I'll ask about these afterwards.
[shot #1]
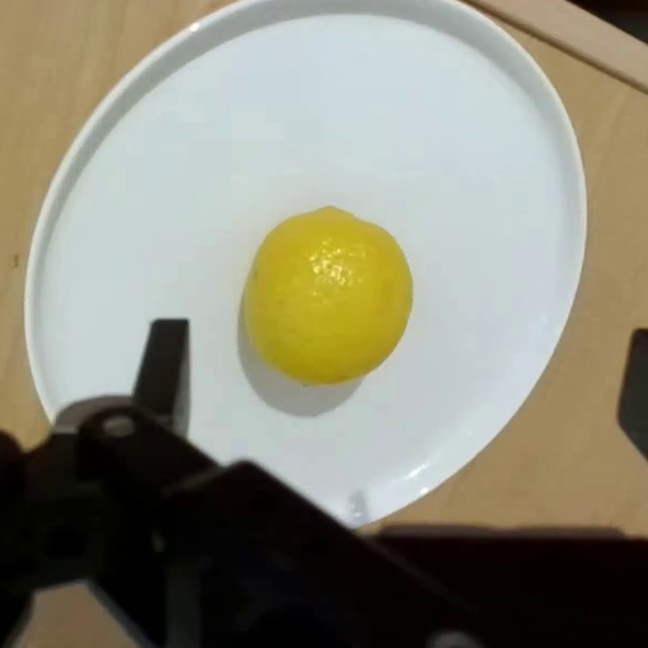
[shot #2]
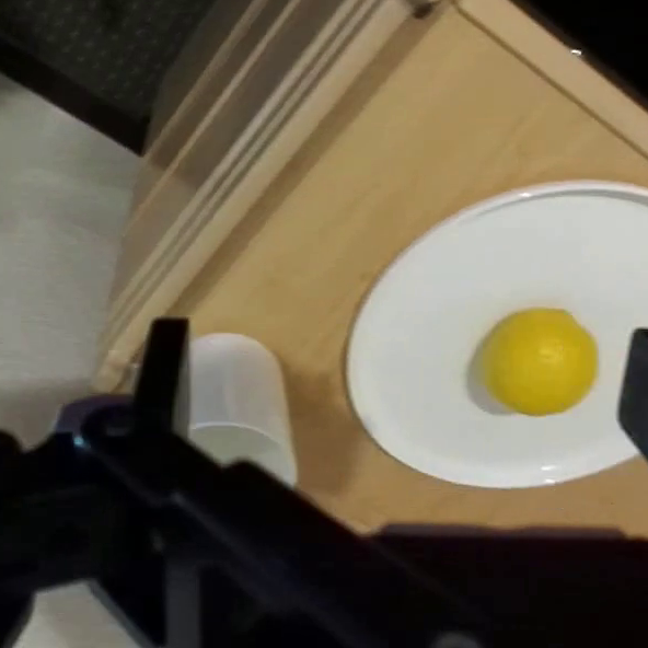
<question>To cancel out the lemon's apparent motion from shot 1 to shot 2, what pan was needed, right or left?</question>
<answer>Right</answer>
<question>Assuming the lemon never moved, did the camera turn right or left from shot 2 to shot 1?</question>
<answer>Right</answer>
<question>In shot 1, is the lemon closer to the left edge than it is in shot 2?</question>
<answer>Yes</answer>
